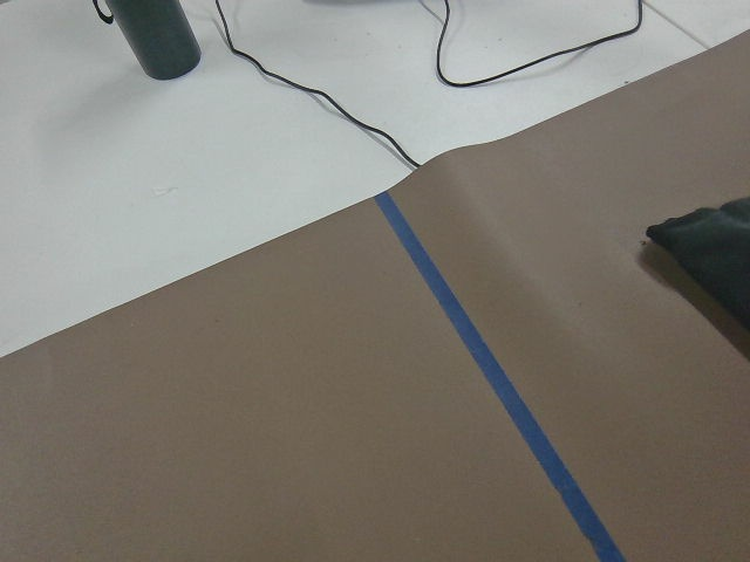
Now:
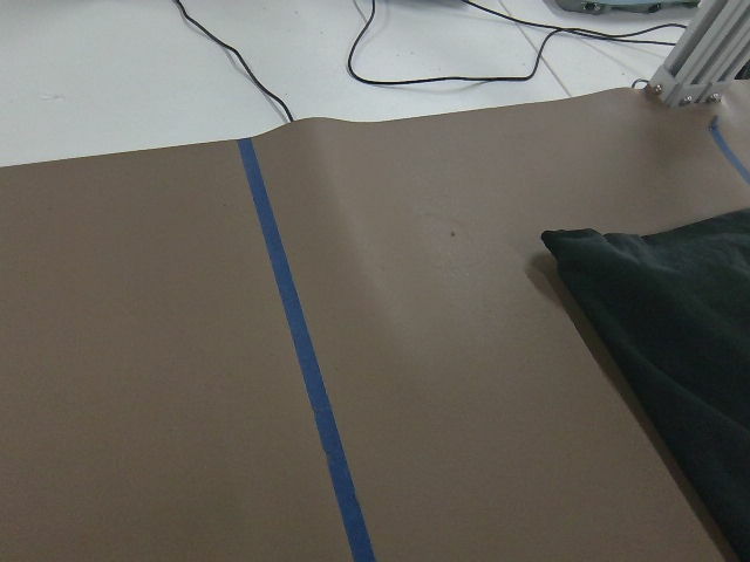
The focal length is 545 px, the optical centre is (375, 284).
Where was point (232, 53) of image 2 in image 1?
[320, 96]
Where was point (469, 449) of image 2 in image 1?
out of view
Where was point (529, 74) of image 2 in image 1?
[635, 24]
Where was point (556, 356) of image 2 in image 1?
out of view
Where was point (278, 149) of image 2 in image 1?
[419, 196]
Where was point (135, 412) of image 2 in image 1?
[370, 529]
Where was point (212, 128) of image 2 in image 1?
[324, 180]
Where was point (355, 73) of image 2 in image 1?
[448, 79]
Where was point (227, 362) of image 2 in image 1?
[446, 452]
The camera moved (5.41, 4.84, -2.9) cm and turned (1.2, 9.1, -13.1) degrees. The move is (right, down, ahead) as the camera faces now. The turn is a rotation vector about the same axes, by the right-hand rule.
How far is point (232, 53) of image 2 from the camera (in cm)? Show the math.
Match in image 1: (320, 96)
Lens distortion: small
With the camera's turn undone = (320, 96) rotated by (-1.2, -9.1, 13.1) degrees = (276, 87)
Disparity in x = 276 - 232 = 44 px
Pixels from centre = 276 - 375 = -99 px
Depth = (focal length * move right - pixels from centre * move ahead) / disparity = (545 * 5.41 - (-99) * (-2.9)) / 44 = (2948.45 - 287.1) / 44 = 2661.35 / 44 = 60.5 cm
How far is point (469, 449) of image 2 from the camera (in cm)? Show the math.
Match in image 1: out of view, so can't triangulate
Estimated depth: about 29.7 cm
